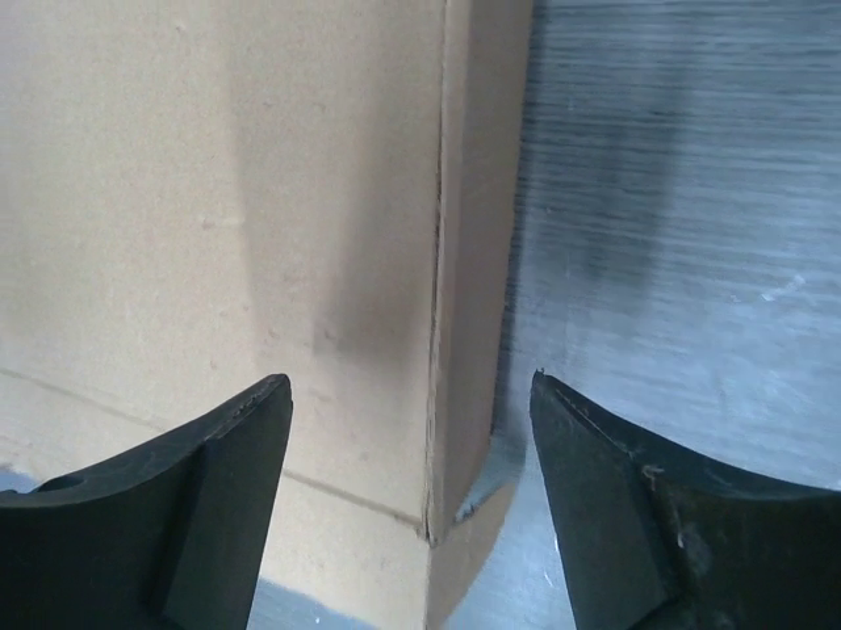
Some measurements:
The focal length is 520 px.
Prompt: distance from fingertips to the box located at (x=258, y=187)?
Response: Approximately 7.1 cm

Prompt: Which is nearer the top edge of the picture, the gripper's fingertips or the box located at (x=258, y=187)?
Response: The box located at (x=258, y=187)

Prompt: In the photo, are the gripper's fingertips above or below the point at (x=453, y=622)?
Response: Above

